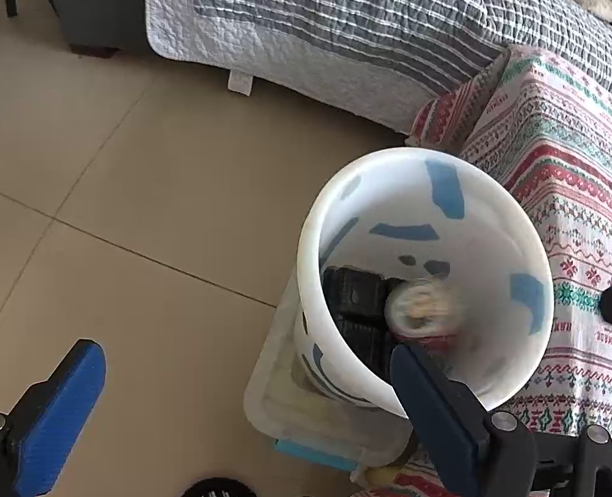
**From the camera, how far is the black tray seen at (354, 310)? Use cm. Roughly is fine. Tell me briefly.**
Measured from the camera, the black tray seen at (354, 310) is 35 cm away.

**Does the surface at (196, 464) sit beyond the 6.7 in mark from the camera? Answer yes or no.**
yes

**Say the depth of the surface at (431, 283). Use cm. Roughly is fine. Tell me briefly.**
From the lens, the surface at (431, 283) is about 36 cm away.

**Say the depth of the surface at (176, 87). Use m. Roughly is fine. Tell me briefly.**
From the lens, the surface at (176, 87) is about 0.63 m away.

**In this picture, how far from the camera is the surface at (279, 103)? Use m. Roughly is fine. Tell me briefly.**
Relative to the camera, the surface at (279, 103) sits at a depth of 0.66 m.

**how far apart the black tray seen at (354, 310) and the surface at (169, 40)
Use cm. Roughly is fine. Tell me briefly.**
Straight-line distance, the black tray seen at (354, 310) to the surface at (169, 40): 54 cm.

